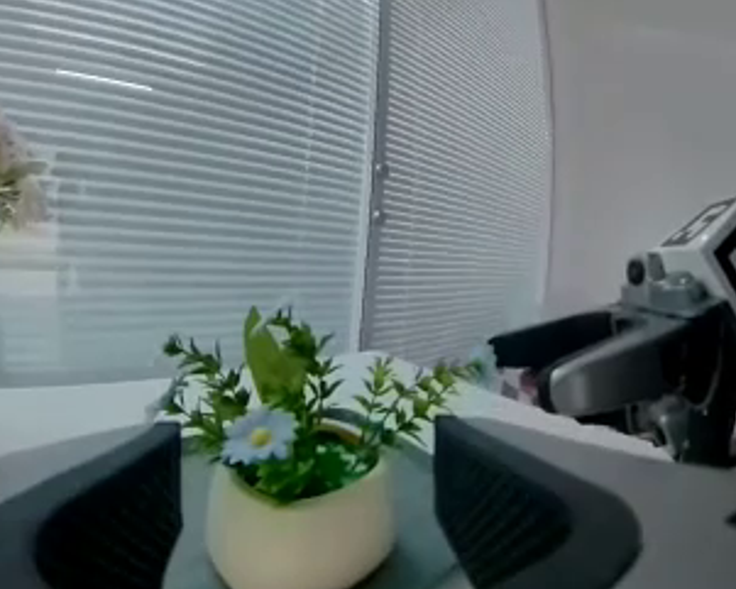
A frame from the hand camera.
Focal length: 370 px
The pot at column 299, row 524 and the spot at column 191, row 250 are 47.8 centimeters apart.
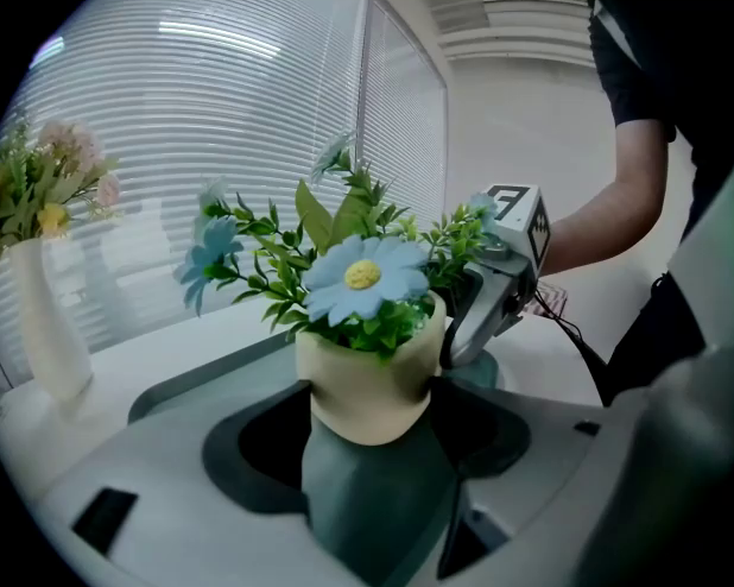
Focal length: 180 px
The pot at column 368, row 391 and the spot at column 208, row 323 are 32.9 centimeters apart.
